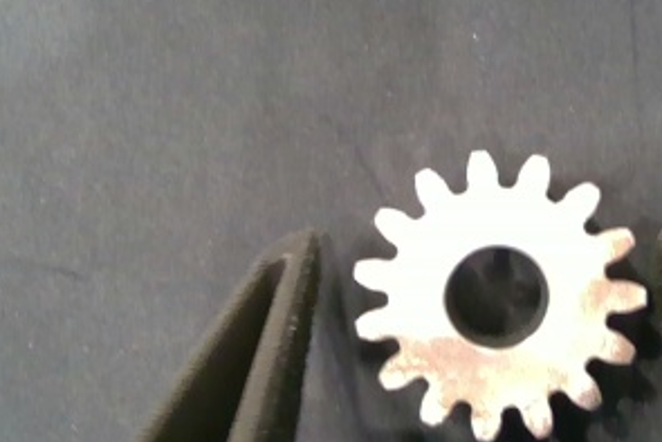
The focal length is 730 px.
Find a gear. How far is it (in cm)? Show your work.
Location: (494, 378)
Opposite edges: (390, 300), (645, 289)
Apparent size = √((645 − 390)² + (300 − 289)²) = 255 px
Physical size ≈ 4.1 cm
Distance = focal length × physical size ÷ apparent size = 730 × 4.1 ÷ 255 = 11.7 cm
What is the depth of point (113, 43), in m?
0.14
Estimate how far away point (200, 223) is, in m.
0.14
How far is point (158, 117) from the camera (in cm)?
13.5
